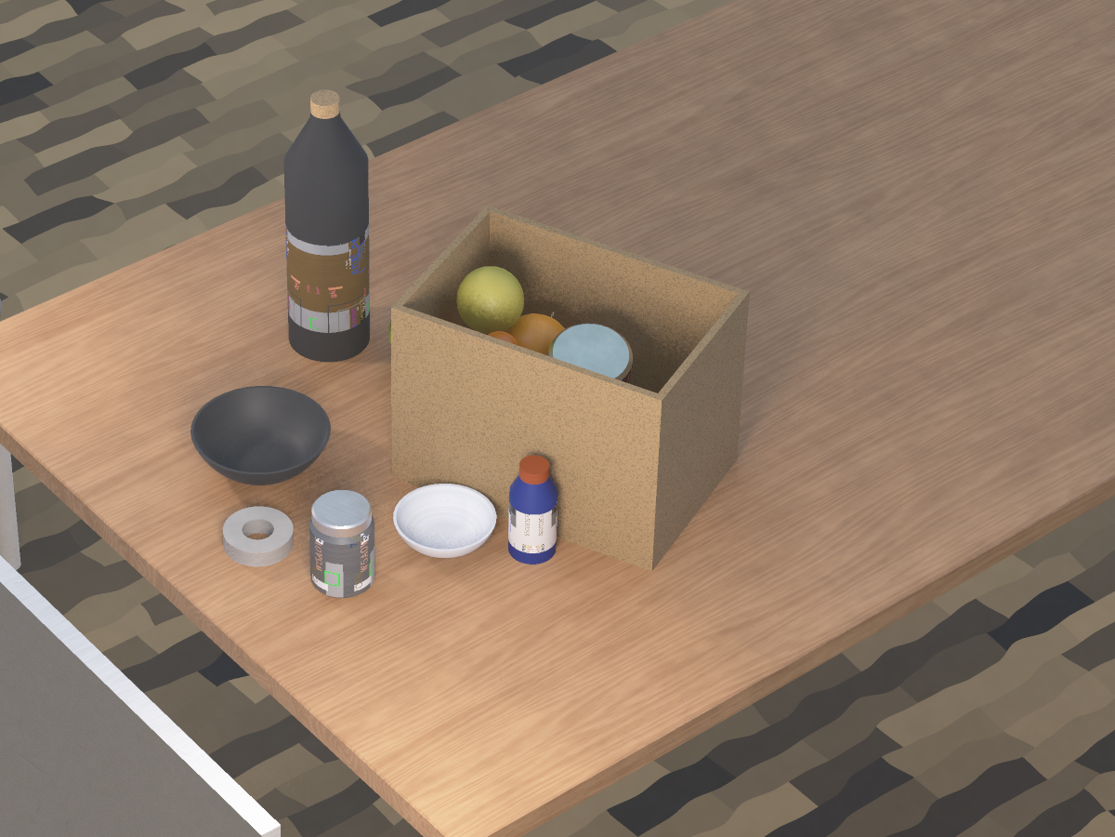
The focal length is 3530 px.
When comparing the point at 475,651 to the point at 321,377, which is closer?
the point at 475,651

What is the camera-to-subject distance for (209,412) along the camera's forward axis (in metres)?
3.665

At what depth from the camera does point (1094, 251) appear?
13.082 ft

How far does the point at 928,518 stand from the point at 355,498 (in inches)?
23.53

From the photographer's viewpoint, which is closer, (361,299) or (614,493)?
(614,493)

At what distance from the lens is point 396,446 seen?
3620mm

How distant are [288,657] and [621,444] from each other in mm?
386

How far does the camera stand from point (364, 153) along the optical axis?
144.94 inches

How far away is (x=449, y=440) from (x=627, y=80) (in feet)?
2.638

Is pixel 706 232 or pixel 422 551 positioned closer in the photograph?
pixel 422 551

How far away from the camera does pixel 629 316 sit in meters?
3.632

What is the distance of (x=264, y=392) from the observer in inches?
145.23

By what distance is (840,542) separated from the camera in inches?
141.26

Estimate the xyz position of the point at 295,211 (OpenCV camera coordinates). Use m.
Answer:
(-0.274, -0.216, 3.686)

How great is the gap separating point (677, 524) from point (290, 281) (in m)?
0.511

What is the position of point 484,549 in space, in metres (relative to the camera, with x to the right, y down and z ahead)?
(-0.074, 0.132, 3.566)

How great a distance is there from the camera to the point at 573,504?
354.5 centimetres
